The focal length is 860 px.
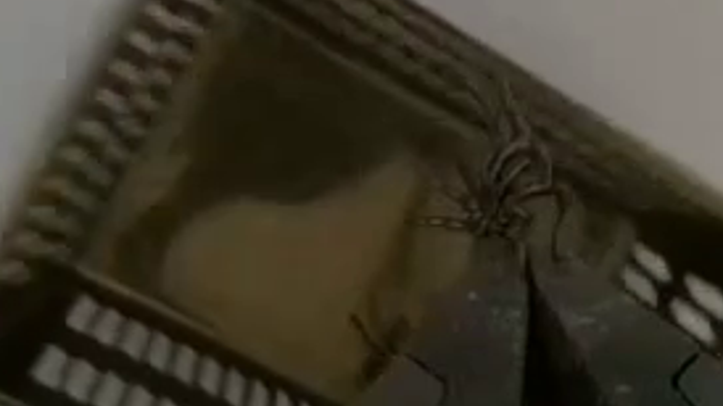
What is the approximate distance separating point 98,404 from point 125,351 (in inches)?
0.81

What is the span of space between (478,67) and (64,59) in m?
0.101

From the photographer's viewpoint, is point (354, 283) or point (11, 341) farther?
point (354, 283)

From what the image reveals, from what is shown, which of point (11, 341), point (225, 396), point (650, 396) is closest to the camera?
point (650, 396)

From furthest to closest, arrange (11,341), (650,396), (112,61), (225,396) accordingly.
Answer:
(225,396), (11,341), (112,61), (650,396)

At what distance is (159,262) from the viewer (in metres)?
0.220

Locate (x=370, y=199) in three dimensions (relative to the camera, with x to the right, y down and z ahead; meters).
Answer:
(0.003, -0.001, 0.224)

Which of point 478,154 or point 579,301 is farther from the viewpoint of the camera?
point 478,154

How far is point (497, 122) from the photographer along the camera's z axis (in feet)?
0.706

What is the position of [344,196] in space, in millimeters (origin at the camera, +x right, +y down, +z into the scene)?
(-4, -2, 224)

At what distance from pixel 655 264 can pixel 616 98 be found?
49 millimetres

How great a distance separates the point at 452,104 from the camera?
21.8cm

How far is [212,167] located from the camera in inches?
8.57

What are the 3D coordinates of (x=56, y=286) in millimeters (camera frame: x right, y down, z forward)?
(-71, 19, 205)

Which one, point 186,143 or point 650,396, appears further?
point 186,143

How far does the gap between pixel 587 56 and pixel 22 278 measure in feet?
0.488

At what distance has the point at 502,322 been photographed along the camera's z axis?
0.266 feet

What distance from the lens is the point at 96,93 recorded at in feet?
0.538

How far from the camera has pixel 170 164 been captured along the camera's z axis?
8.49 inches

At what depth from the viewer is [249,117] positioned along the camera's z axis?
216 millimetres

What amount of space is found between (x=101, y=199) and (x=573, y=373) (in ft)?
0.519

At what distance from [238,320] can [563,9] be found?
118 millimetres

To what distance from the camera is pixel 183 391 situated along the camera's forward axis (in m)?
0.204
